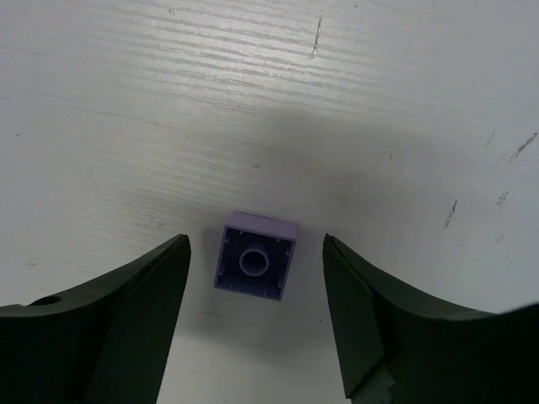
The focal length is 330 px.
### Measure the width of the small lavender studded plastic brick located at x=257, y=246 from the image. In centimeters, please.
3.2

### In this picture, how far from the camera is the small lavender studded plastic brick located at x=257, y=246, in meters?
0.147

